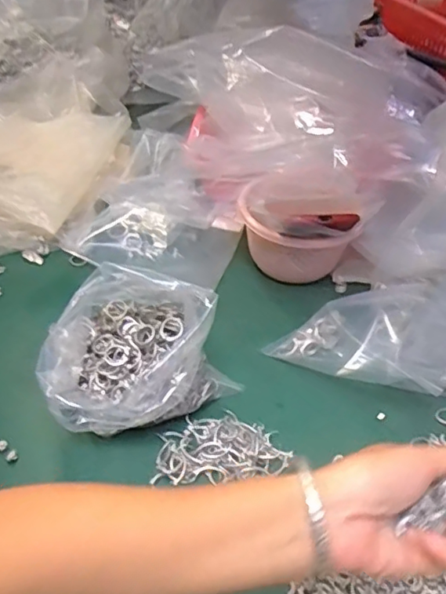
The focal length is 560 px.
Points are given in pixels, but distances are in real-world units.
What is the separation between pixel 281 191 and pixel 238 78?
8.15 inches

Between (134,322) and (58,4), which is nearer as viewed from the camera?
(134,322)

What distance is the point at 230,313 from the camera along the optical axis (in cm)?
64.0

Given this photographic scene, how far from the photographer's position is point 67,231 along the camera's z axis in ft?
2.285

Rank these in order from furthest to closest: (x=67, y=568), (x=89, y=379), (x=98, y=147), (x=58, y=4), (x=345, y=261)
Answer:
(x=58, y=4)
(x=98, y=147)
(x=345, y=261)
(x=89, y=379)
(x=67, y=568)

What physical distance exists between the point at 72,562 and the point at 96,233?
470 millimetres

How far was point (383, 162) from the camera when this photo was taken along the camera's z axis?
748 mm

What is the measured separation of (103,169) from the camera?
77.2 cm

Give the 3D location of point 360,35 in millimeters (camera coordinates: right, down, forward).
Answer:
(254, -480, 1039)

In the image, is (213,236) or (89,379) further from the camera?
(213,236)

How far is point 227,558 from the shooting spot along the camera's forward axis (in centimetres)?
29.0

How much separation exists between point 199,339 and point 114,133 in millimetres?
459

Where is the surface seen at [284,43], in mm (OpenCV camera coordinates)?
(83, -340, 755)

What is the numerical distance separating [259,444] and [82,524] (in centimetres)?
23.5

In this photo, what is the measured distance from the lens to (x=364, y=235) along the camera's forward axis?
0.685 m

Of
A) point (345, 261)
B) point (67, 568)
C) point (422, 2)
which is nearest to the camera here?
point (67, 568)

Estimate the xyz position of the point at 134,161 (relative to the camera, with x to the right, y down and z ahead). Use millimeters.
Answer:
(-127, -195, 802)

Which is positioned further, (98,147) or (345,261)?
(98,147)

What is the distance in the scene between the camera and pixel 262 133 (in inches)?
30.22

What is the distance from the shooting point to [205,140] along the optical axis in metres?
0.714

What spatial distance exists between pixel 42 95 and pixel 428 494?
860 millimetres

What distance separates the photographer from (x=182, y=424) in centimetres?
52.4

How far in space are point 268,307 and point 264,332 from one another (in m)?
0.041
